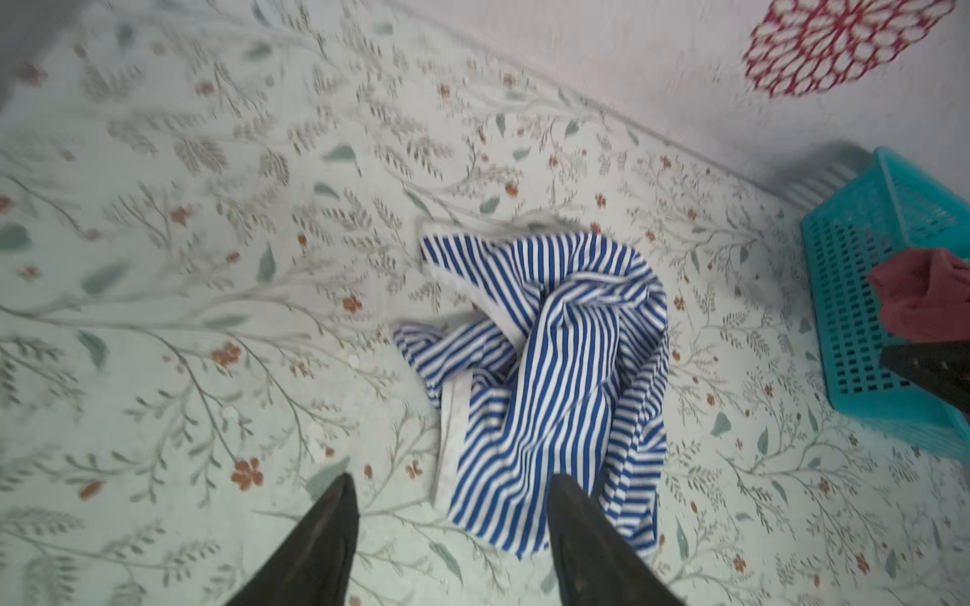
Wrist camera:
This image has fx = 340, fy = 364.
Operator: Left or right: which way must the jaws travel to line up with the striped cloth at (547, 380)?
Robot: right
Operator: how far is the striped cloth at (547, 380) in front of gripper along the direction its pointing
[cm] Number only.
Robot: 14.4
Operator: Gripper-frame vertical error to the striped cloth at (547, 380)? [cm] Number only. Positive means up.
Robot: -8.0
